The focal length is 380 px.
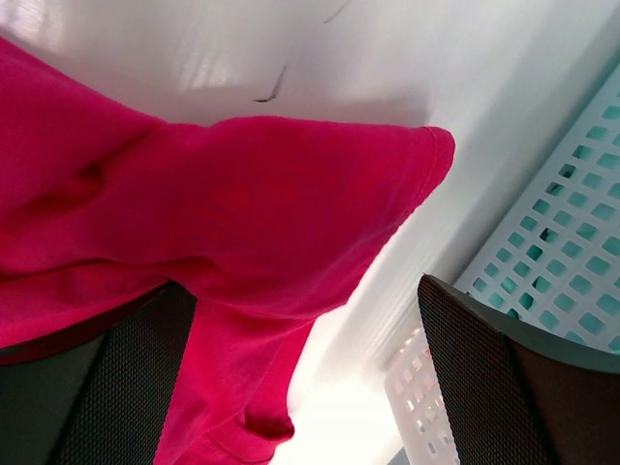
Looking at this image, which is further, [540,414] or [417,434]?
[417,434]

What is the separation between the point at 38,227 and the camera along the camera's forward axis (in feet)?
0.342

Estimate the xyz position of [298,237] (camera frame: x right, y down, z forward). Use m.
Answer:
(-0.004, 0.002, 0.133)

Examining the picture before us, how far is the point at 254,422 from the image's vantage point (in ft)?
0.696

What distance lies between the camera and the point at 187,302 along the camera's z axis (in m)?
0.136

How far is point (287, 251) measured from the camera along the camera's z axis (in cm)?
13.4

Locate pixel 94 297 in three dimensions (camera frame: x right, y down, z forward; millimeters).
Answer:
(-69, 21, 119)

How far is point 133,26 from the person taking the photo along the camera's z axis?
99 mm

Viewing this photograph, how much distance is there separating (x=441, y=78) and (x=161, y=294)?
0.434 feet

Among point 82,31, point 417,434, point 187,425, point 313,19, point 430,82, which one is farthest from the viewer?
point 417,434

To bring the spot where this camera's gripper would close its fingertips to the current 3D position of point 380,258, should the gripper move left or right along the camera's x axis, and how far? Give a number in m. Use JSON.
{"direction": "right", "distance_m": 0.038}

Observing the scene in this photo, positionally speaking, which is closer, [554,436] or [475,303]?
[554,436]

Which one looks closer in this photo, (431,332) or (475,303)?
(475,303)

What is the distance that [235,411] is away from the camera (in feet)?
0.612

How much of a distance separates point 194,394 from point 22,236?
103 mm

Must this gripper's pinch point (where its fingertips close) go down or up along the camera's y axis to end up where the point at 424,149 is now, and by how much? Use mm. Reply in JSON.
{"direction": "up", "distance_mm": 48}

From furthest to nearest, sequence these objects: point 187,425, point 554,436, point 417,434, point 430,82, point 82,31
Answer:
point 417,434
point 187,425
point 430,82
point 82,31
point 554,436

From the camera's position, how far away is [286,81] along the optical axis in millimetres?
125

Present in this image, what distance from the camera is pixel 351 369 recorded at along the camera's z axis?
244mm

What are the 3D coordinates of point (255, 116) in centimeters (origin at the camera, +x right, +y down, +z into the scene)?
(-1.7, -3.6, 11.7)

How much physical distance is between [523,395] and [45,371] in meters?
0.089

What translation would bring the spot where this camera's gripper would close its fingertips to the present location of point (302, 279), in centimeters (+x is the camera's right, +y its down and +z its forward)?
(0.0, 0.0, -0.8)

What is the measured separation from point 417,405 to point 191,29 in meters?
0.218

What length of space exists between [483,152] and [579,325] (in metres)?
0.089

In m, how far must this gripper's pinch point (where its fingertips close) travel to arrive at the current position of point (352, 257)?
0.021

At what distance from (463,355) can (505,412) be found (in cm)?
2.3

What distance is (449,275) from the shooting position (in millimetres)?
234
